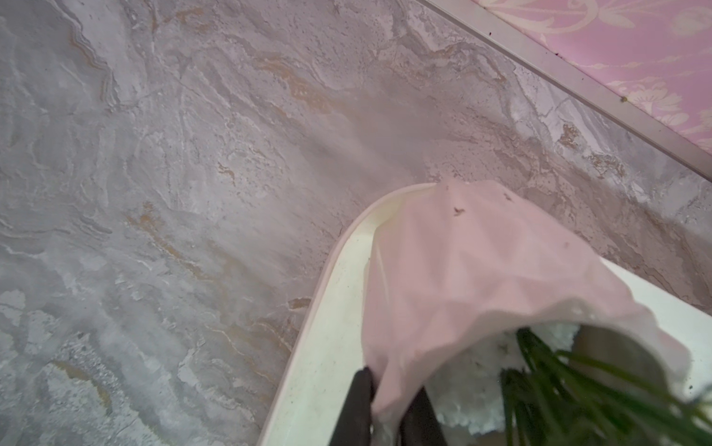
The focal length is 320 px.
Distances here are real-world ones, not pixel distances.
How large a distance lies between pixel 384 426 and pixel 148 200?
179 mm

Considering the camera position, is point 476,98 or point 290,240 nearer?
point 290,240

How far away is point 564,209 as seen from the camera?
0.235 meters

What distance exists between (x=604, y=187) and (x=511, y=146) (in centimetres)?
9.2

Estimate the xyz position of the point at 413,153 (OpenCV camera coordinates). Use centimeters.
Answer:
(4.0, -4.5, 21.6)

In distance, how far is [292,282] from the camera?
0.669ft

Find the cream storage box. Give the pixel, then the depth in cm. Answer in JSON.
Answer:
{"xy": [326, 318], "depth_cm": 20.2}

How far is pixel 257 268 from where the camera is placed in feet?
0.659

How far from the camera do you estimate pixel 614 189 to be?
0.243 m

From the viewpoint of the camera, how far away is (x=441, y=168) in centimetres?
22.0

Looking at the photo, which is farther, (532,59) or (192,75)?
(532,59)

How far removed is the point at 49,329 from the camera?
185 millimetres

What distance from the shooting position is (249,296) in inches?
7.88

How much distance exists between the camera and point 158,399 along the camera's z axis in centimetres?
19.3

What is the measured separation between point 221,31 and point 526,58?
22.1 cm

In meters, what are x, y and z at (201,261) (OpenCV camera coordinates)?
(-0.088, 0.020, 0.196)

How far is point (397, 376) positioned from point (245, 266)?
5.74 inches

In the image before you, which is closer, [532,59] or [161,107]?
[161,107]
